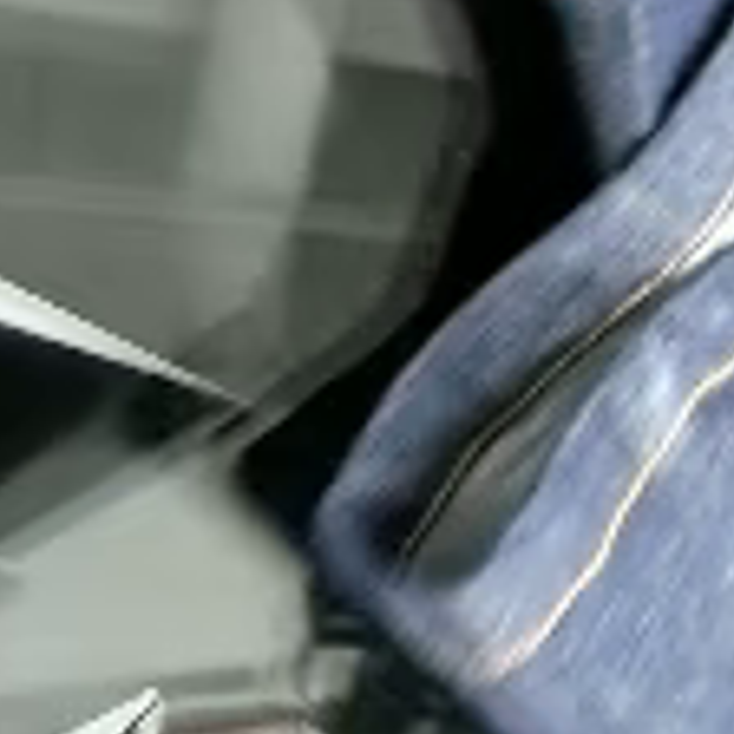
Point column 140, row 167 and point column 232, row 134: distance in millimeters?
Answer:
Roughly 11 millimetres.
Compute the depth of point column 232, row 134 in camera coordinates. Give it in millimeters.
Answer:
That's 173 millimetres.
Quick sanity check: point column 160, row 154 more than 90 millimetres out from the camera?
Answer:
Yep
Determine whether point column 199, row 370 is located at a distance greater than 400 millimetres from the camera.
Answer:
Nope
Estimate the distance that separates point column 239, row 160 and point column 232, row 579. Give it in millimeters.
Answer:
About 49 millimetres.
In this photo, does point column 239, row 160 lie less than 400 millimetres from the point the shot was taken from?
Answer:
Yep
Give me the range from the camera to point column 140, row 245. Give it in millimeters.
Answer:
Approximately 170 millimetres.
